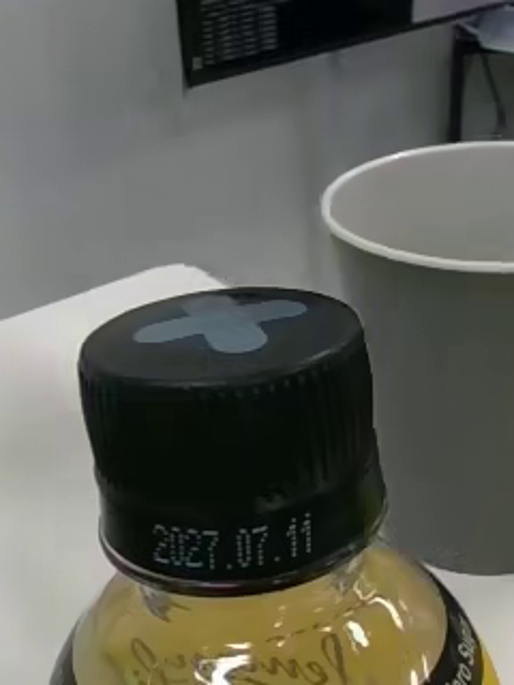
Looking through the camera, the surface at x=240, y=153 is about 2.1 metres away.
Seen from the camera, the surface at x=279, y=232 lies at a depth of 2.3 metres.
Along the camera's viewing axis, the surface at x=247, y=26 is 1.6 metres out.
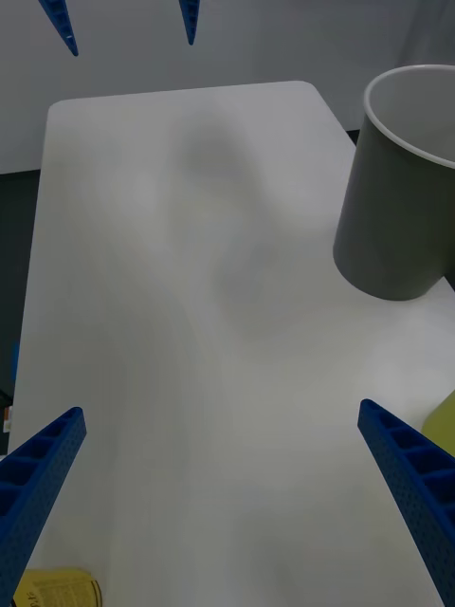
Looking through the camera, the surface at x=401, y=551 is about 0.4 metres away.
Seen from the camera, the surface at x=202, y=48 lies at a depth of 1.5 metres.
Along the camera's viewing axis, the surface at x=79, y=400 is 0.4 metres out.
